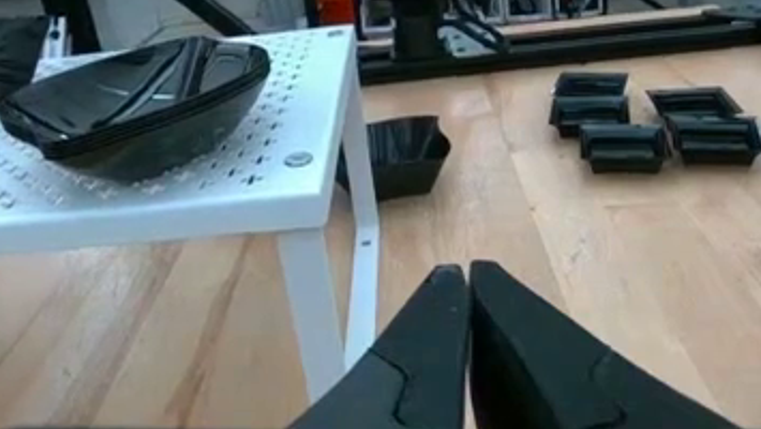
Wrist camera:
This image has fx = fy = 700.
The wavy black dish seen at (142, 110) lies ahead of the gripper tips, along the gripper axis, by 11 centimeters.
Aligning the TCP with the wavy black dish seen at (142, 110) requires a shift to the left.
